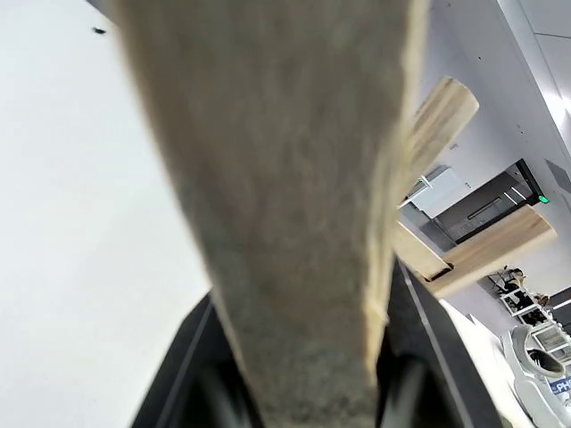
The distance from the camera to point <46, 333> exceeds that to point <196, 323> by 3.3 inches.
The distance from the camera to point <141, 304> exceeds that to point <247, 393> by 5.2 inches.
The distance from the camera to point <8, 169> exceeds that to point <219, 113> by 5.5 inches.
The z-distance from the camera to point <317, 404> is 2.4 inches.
